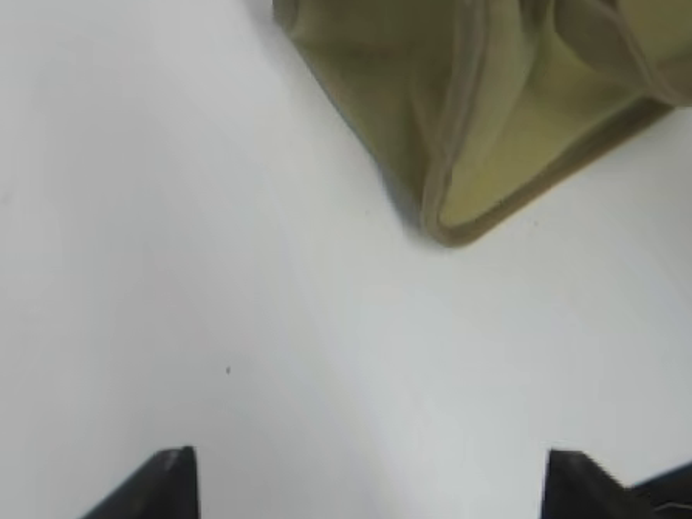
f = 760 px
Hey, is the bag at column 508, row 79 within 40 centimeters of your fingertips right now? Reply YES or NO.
YES
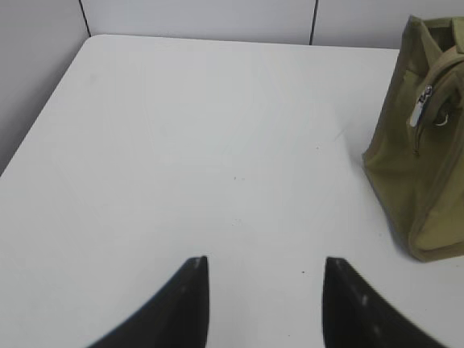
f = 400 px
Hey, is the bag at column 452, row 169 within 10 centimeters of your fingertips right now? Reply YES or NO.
NO
